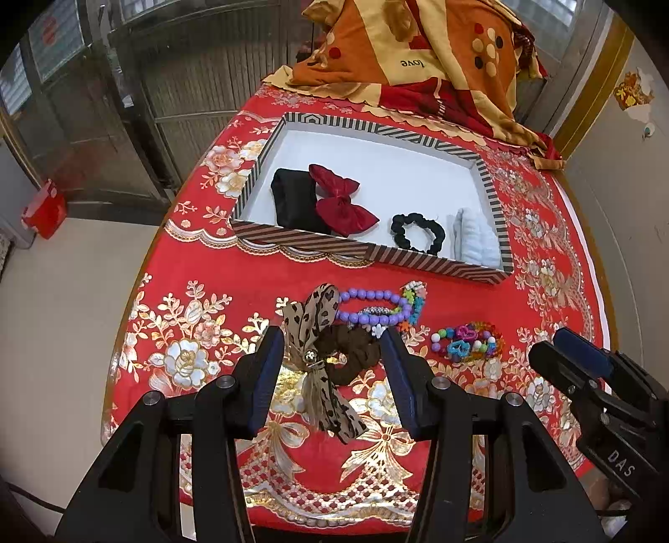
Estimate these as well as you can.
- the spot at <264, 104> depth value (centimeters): 41.3
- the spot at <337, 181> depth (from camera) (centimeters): 30.0
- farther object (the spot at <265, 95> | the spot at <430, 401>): spot at <265, 95>
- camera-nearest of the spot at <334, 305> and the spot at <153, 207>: spot at <334, 305>
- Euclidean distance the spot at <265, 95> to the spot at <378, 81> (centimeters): 24.5
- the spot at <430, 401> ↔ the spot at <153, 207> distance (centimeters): 164.9
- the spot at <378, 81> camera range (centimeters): 44.1
